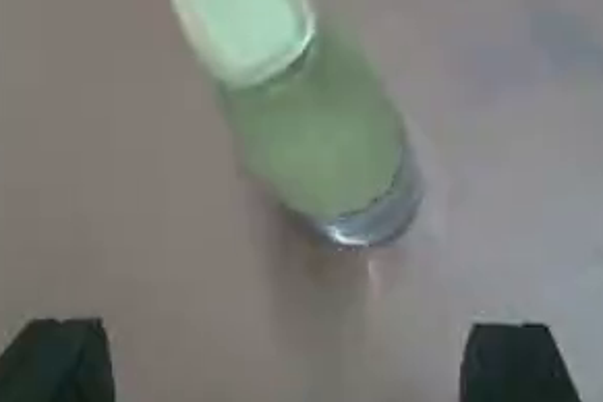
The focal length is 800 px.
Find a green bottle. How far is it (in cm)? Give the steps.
Position in the image: (316, 121)
Endpoints: (232, 132), (363, 56)
Apparent size = sqrt((363 - 232)^2 + (132 - 56)^2) = 151 px
Physical size: about 5.8 cm
Depth = focal length * physical size / apparent size = 800 * 5.8 / 151 = 30.7 cm
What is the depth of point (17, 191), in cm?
50.6
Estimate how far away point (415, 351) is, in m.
0.43
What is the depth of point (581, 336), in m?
0.41
